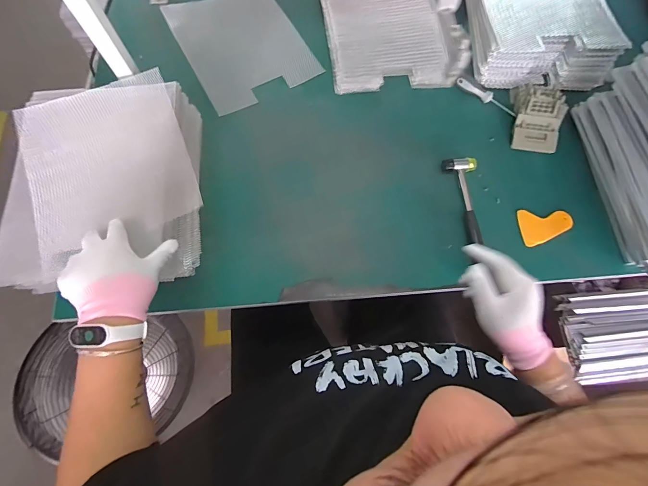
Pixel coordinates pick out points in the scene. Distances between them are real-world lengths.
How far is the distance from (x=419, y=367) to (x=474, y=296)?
0.449 ft

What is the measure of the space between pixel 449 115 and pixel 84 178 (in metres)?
0.679

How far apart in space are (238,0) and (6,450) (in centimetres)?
183.8

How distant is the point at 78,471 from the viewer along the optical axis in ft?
1.105

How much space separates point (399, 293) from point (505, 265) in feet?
0.675

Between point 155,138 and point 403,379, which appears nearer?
point 403,379

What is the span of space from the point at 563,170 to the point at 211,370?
1.183m

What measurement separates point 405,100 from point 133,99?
51.8 cm

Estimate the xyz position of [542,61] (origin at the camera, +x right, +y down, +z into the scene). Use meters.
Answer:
(0.456, -0.380, 0.695)

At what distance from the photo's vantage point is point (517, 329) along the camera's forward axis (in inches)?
15.70

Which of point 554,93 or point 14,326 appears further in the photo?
point 14,326

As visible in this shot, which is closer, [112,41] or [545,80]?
[112,41]

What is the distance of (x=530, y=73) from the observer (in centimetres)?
70.3

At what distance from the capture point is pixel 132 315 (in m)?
0.378

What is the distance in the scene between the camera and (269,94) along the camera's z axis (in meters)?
0.704

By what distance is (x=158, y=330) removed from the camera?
1038 mm

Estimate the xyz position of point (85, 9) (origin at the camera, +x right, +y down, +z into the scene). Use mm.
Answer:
(-351, -344, 489)

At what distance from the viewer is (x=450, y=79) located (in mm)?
334

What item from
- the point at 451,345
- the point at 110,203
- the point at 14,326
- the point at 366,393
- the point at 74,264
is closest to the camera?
the point at 366,393

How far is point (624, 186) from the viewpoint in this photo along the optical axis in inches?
22.45

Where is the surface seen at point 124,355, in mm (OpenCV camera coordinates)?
(-221, 125, 369)

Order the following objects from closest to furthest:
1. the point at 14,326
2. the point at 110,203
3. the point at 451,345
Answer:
the point at 451,345, the point at 110,203, the point at 14,326

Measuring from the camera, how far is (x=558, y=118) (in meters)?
0.660
